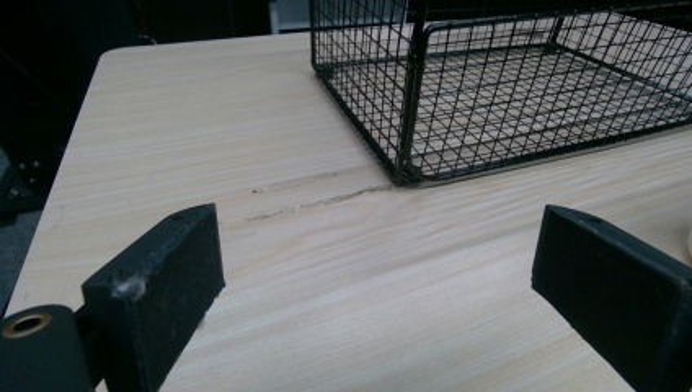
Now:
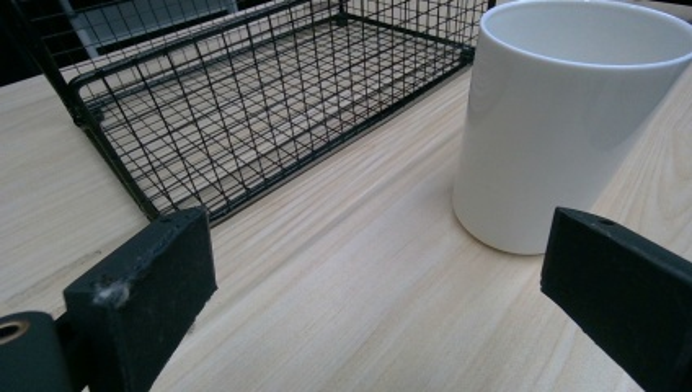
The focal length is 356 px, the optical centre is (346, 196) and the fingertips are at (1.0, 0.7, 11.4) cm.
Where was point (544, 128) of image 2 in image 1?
out of view
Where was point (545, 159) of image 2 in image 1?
out of view
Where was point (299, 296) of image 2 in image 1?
[515, 267]
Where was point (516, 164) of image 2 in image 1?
out of view
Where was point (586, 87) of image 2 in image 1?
out of view
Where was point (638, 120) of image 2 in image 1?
out of view
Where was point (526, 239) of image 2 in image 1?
out of view
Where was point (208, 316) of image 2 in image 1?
[427, 253]
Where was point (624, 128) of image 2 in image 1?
out of view
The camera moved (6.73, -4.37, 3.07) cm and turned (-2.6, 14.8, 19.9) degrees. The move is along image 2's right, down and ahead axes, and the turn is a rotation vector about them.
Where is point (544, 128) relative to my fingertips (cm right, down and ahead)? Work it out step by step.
Same point in image 1: out of view, so can't triangulate
Depth ≈ 12.8 cm
Right of the camera = (x - centre x) × depth / focal length = (544 - 346) × 12.8 / 356 = 7.1 cm
Down from the camera = (y - centre y) × depth / focal length = (128 - 196) × 12.8 / 356 = -2.4 cm
From the fingertips = (right, down, depth) - fingertips = (7.1, -2.4, 12.8) - (1.0, 0.7, 11.4) = (6.1, -3.1, 1.4) cm
Between the fingers? no
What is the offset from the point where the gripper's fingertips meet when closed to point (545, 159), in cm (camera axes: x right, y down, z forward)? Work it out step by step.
Same point in image 1: out of view, so can't triangulate
Depth ≈ 13.6 cm
Right of the camera = (x - centre x) × depth / focal length = (545 - 346) × 13.6 / 356 = 7.6 cm
Down from the camera = (y - centre y) × depth / focal length = (159 - 196) × 13.6 / 356 = -1.4 cm
From the fingertips = (right, down, depth) - fingertips = (7.6, -1.4, 13.6) - (1.0, 0.7, 11.4) = (6.6, -2.1, 2.2) cm
Between the fingers? no
